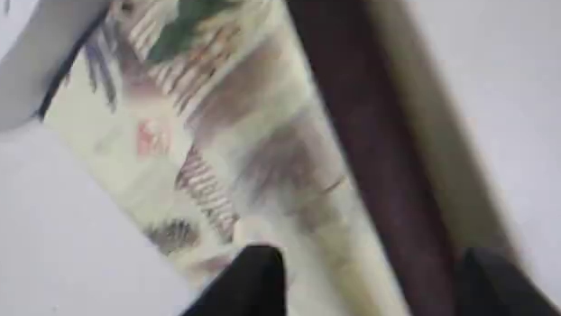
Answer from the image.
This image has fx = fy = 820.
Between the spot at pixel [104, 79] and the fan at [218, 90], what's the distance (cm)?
Around 6.5 cm, point to point.
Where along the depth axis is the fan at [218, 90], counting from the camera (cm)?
25.6 cm from the camera.
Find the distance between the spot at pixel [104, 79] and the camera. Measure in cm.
30.3 cm, roughly.
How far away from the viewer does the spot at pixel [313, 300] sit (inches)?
Maybe 9.0 in.
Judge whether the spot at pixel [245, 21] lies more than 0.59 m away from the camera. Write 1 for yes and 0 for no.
0
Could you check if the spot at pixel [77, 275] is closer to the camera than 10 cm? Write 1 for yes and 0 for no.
0
